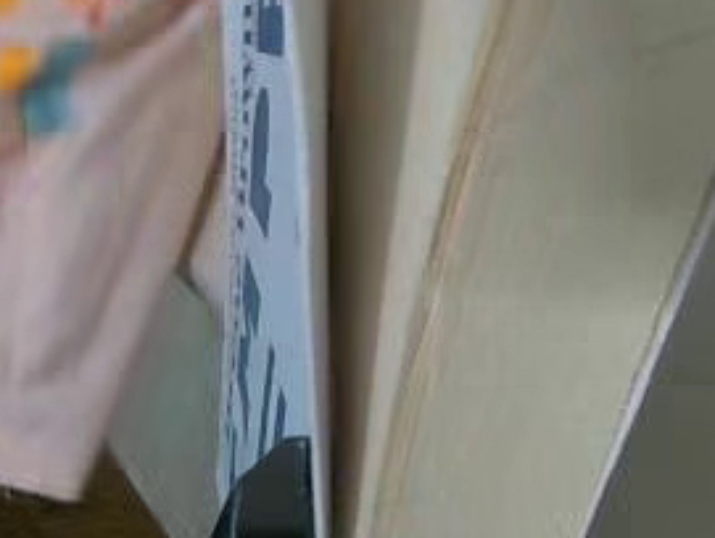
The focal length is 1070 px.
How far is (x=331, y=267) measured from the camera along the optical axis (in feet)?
0.253

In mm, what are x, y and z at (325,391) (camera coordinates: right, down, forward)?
(-2, 8, 74)

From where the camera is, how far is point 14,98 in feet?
0.990

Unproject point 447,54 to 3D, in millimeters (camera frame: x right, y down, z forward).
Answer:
(5, -13, 65)

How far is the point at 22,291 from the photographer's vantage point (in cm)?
31.8

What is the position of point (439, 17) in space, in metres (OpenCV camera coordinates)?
(0.005, -0.016, 0.067)

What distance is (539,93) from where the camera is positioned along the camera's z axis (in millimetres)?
60

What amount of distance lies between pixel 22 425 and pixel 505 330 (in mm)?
295

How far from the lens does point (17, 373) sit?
1.064ft

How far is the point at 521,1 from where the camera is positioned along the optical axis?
0.059 m

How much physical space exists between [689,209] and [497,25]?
15 mm

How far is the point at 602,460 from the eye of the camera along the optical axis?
63 millimetres

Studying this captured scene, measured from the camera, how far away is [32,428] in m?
0.330

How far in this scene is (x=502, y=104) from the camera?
60 mm
